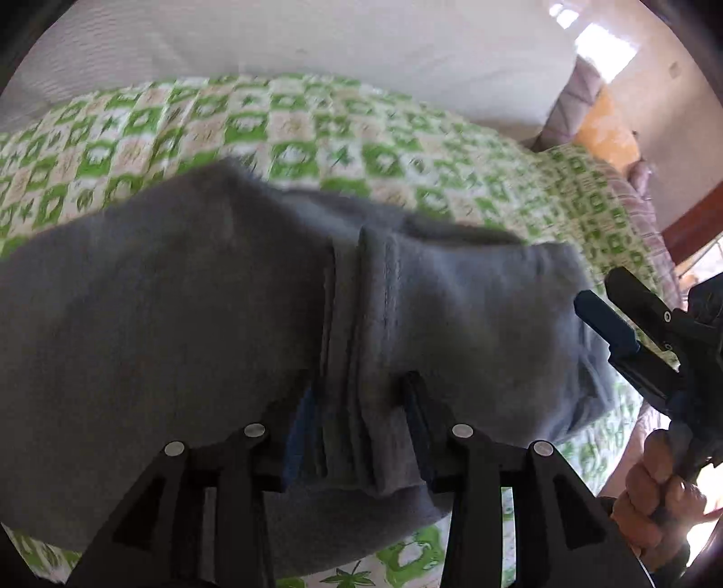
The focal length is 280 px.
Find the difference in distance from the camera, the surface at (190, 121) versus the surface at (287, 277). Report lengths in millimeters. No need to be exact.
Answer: 47 mm
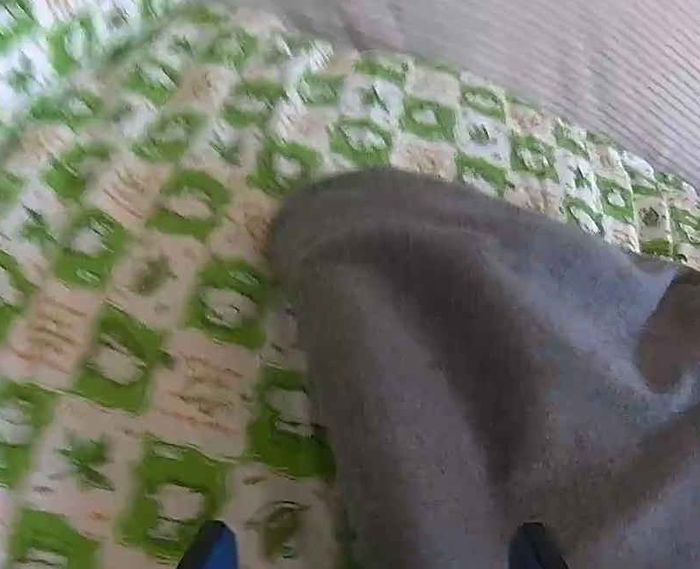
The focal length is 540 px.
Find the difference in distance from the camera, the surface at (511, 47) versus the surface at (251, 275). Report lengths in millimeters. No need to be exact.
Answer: 196 mm
